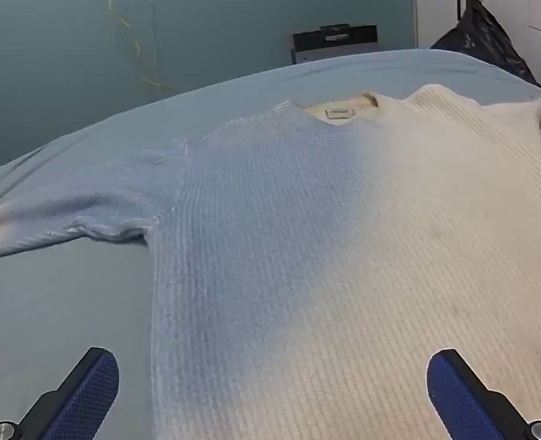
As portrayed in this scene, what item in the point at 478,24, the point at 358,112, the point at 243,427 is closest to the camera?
the point at 243,427

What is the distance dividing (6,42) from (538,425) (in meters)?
2.217

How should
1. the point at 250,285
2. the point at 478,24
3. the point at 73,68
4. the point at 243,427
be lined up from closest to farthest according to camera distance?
1. the point at 243,427
2. the point at 250,285
3. the point at 478,24
4. the point at 73,68

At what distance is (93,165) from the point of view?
0.650 m

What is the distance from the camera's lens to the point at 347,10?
5.586 feet

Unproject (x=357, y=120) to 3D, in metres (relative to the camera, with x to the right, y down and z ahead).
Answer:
(0.139, -0.161, 0.567)

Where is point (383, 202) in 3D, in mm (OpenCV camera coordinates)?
(128, -20, 404)

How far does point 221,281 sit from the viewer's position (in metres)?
0.342

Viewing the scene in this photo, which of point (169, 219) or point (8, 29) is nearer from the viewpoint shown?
point (169, 219)

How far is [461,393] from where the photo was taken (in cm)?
8.0

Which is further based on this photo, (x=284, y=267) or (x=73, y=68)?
(x=73, y=68)

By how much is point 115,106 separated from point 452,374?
6.659ft

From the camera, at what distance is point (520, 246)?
316 mm

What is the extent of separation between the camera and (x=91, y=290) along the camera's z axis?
1.229ft

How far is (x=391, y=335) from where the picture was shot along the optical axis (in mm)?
275

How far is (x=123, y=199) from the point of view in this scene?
0.467 meters

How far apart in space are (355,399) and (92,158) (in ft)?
2.168

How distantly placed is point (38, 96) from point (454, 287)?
2094 mm

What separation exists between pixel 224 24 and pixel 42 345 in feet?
5.717

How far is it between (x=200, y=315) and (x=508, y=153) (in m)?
0.444

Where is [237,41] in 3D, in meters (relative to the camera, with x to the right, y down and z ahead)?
(-0.169, -0.913, 1.730)

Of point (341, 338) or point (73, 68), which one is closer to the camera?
point (341, 338)

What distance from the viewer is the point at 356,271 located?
332 mm
